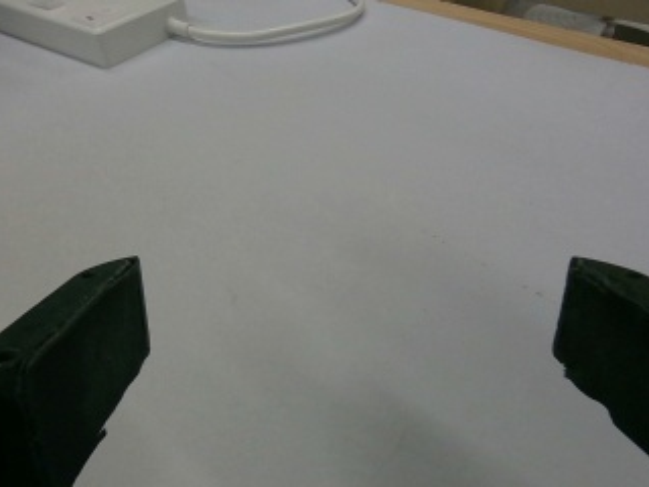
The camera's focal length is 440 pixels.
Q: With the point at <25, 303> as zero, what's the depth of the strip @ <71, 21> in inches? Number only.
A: 5
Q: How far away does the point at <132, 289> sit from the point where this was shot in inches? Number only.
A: 3
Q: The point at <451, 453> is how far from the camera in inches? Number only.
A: 5
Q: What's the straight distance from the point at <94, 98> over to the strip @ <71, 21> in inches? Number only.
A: 3
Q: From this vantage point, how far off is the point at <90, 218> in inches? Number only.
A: 8
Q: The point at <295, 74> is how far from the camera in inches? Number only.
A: 12
